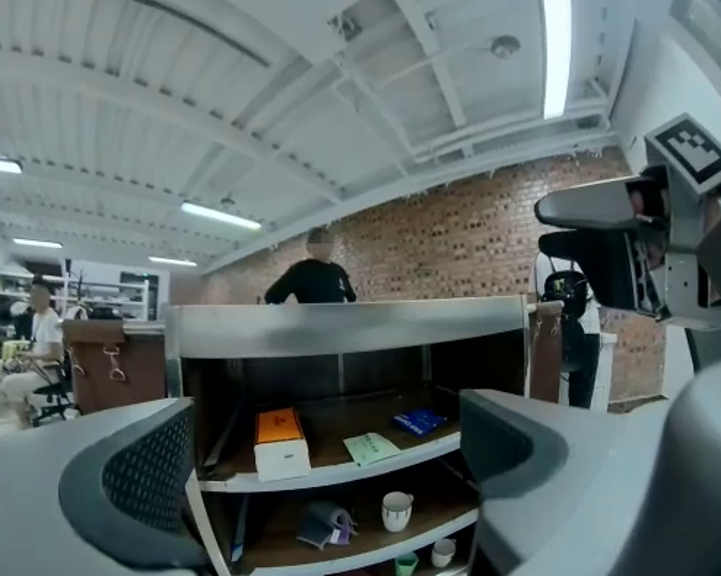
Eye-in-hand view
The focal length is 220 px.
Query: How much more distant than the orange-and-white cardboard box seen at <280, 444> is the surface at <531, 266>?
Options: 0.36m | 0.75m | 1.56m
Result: 1.56m
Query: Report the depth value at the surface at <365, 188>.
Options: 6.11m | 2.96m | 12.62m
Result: 2.96m
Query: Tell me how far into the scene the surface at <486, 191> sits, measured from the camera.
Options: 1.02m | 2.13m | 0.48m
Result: 2.13m
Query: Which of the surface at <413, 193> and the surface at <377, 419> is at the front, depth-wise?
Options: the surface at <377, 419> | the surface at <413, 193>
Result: the surface at <377, 419>
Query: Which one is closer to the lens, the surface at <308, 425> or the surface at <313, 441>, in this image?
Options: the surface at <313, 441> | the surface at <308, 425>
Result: the surface at <313, 441>
